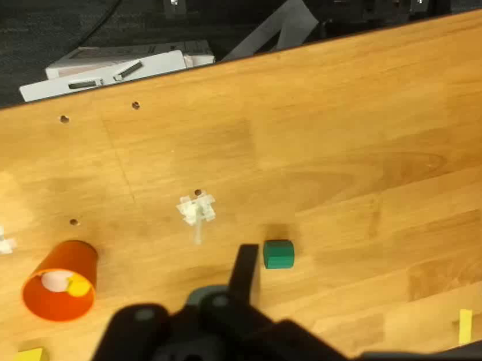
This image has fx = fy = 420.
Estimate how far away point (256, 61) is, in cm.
50.0
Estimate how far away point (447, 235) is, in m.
0.681
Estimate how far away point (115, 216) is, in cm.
54.7
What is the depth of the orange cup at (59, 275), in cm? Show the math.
Actual size ≈ 9.5 cm
Endpoints: (56, 320), (62, 242)
Apparent size = sqrt((62 - 56)^2 + (320 - 242)^2) = 78 px
Depth = focal length * actual size / apparent size = 420 * 9.5 / 78 = 51.2 cm
